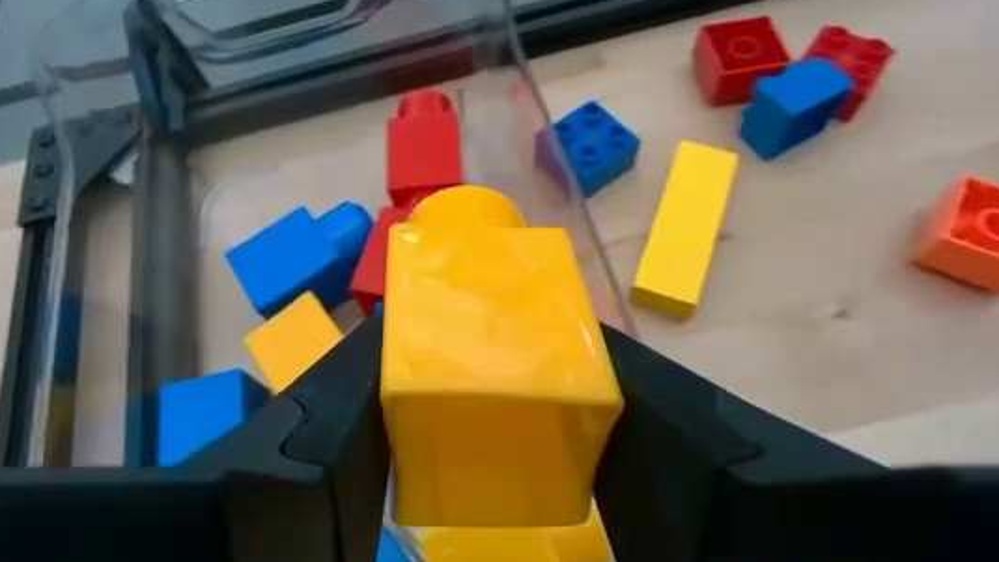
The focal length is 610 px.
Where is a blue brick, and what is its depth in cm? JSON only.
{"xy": [590, 146], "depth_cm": 26.1}
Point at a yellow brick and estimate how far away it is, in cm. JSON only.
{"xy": [492, 363], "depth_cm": 8.0}
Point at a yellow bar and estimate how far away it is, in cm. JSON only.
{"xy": [688, 226], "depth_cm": 24.5}
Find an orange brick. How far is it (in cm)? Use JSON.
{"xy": [979, 234], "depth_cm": 21.7}
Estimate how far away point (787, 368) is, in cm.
22.7
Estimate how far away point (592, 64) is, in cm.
31.0
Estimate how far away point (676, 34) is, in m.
0.31
